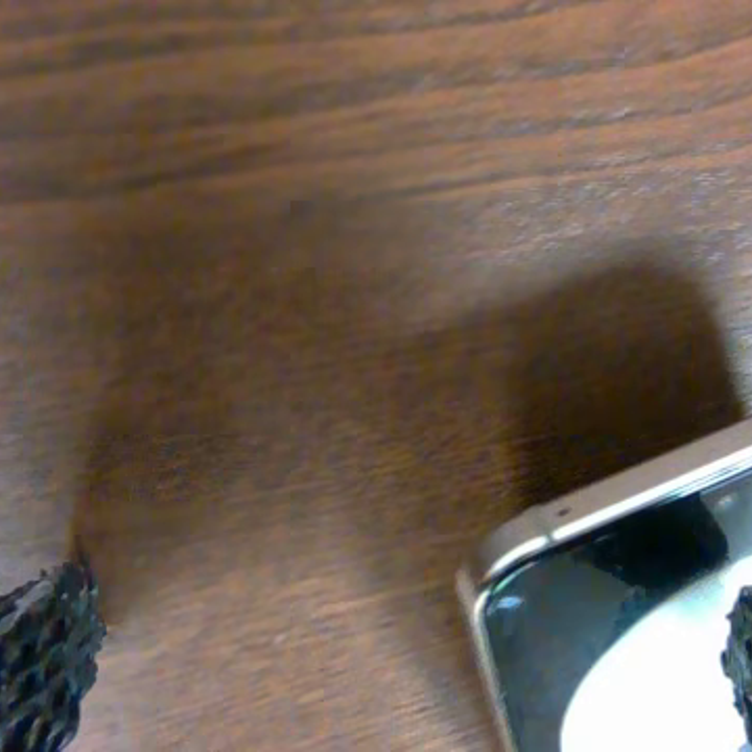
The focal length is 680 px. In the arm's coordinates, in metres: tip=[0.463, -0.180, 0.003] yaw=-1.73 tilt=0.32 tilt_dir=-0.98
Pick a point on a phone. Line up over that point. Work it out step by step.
Phone: pixel (606, 575)
Going straight down, the gripper lands at: (396, 560)
Gap right in the picture ≈ 0.025 m
Gap up in the picture ≈ 0.006 m, after correcting for the viewing angle (in raw pixels, the point is below the landing spot)
Picture right, in the arm's axes = (cos(yaw), sin(yaw)) = (cos(-1.73), sin(-1.73)) = (-0.159, -0.987)
Picture up, in the arm's axes = (-sin(yaw), cos(yaw)) = (0.987, -0.159)
Move = gap right * picture right + gap up * picture up = 0.025 * (-0.159, -0.987) + 0.006 * (0.987, -0.159) = (0.002, -0.026) m
Target = tip + move = (0.463, -0.180) + (0.002, -0.026) = (0.465, -0.206) m
Distance to move = sqrt(0.002^2 + (-0.026)^2) = 0.026 m
Lined up to begin with (within 0.02 m)? 0.026 >= 0.02, so no
